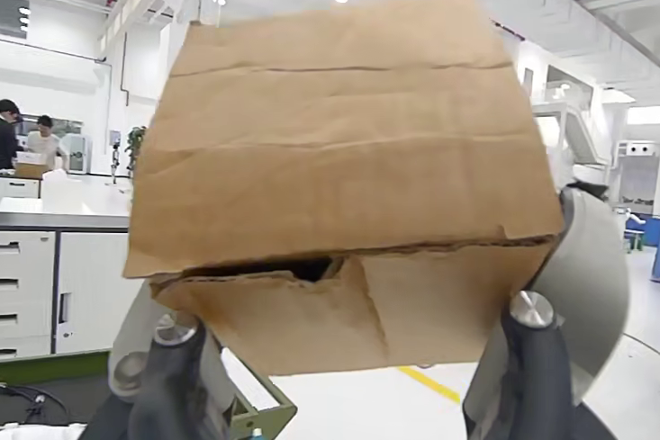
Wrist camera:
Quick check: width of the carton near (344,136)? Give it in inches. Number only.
3.2
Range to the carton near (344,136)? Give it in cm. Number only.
8.7
